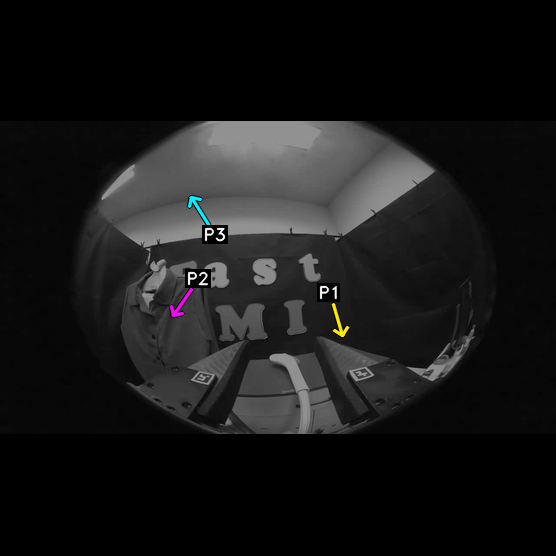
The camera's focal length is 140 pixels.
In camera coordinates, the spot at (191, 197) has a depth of 178.8 centimeters.
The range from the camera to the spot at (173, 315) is 34.9 centimeters.
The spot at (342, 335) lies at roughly 116.5 centimeters from the camera.
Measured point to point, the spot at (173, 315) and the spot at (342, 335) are 130.0 centimeters apart.
